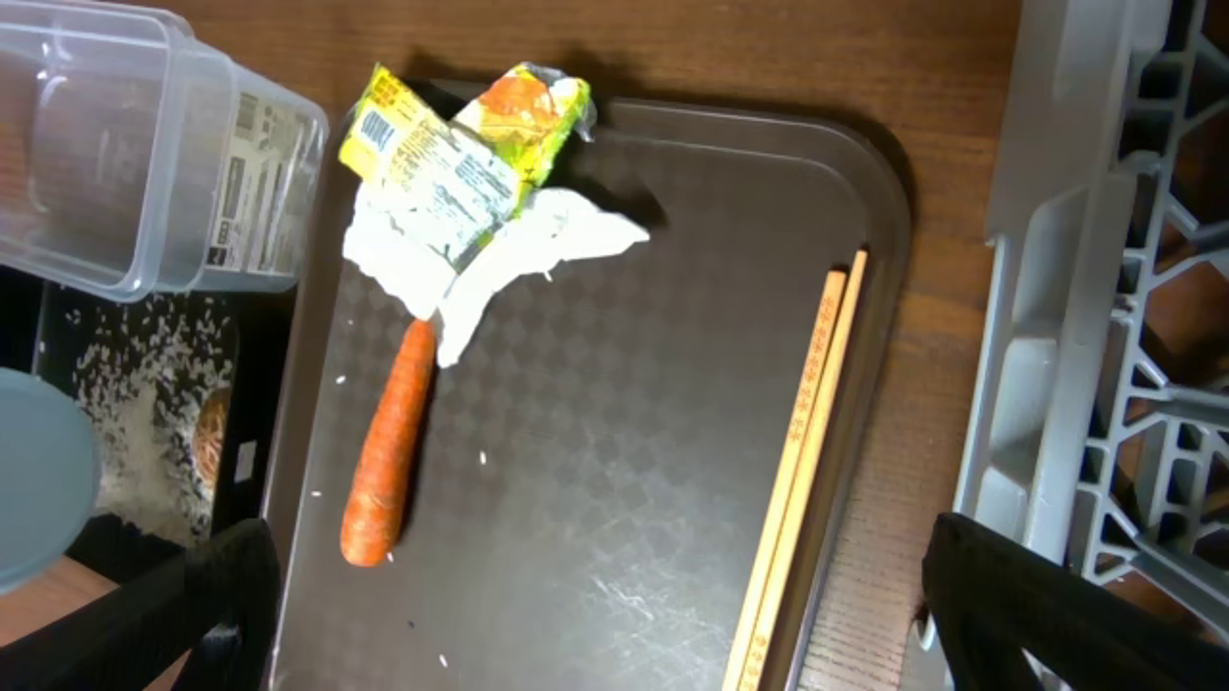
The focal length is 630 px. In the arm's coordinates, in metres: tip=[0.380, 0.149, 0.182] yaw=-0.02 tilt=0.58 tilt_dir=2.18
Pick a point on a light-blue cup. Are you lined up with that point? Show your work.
Light-blue cup: at (48, 448)
Going straight down, the gripper lands at: (766, 436)
Error right in the picture ≈ -0.302 m
Error up in the picture ≈ -0.008 m
Picture right, in the arm's axes = (cos(yaw), sin(yaw)) = (cos(-0.02), sin(-0.02)) = (1.000, -0.020)
Picture up, in the arm's axes = (-sin(yaw), cos(yaw)) = (0.020, 1.000)
Move = error right × picture right + error up × picture up = -0.302 × (1.000, -0.020) + (-0.008) × (0.020, 1.000) = (-0.302, -0.002) m
Target = tip + move = (0.380, 0.149) + (-0.302, -0.002) = (0.078, 0.147) m
Length of the move = √((-0.302)² + (-0.002)²) = 0.302 m
Lined up (within 0.02 m)? 0.302 ≥ 0.02, so no
